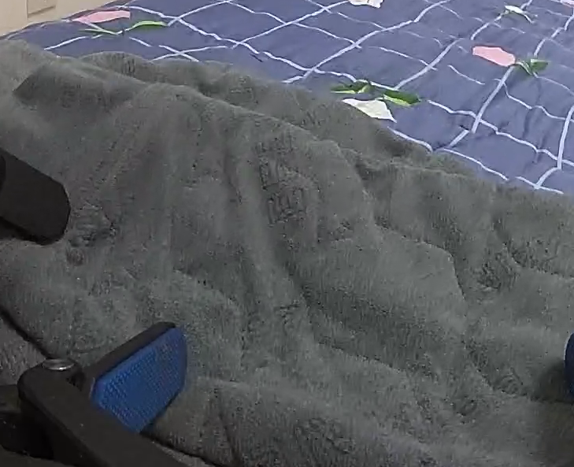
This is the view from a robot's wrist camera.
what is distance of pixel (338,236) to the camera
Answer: 7.4 inches.
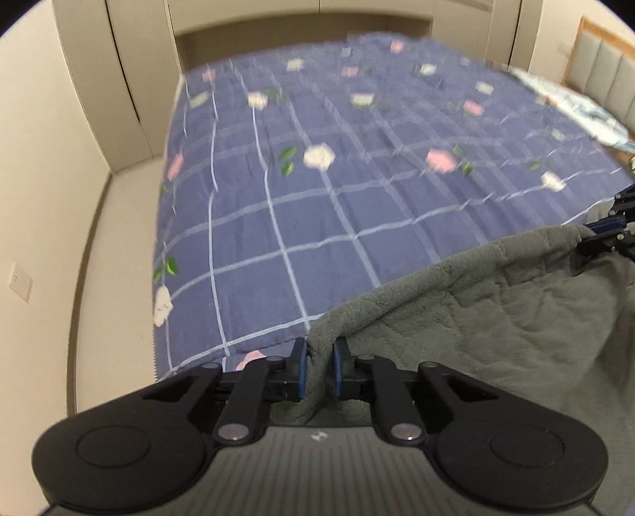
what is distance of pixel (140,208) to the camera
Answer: 45.4 inches.
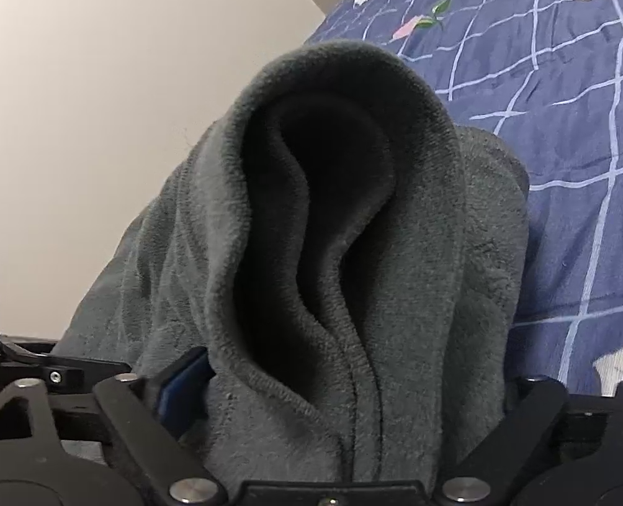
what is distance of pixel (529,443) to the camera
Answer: 2.6 inches.
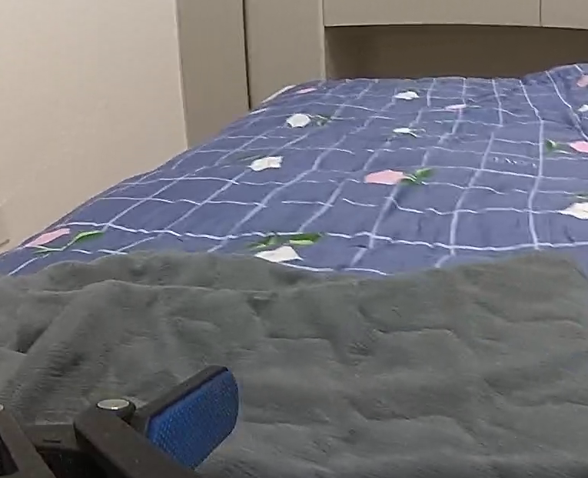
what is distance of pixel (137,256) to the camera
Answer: 14.7 inches.
